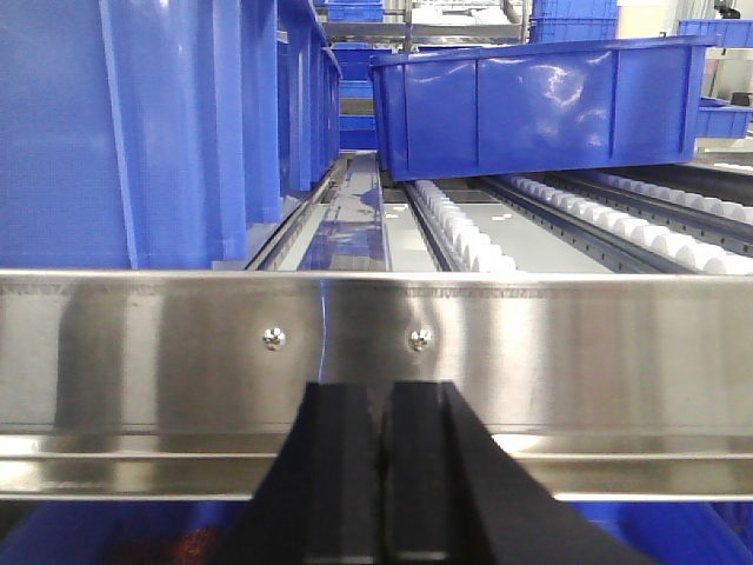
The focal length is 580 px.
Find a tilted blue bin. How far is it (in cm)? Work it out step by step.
Location: (542, 100)
Edges: (377, 118), (700, 97)
Size in pixels = sqrt((700 - 377)**2 + (118 - 97)**2) = 324 px
Actual size ~ 44.4 cm
Distance = focal length * actual size / size in pixels = 580 * 44.4 / 324 = 79.5 cm
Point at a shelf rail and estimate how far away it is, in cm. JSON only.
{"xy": [377, 341], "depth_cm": 23.0}
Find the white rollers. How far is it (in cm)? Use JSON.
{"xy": [470, 234], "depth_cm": 44.1}
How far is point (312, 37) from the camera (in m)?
0.559
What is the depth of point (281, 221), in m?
0.436
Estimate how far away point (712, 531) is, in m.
0.694
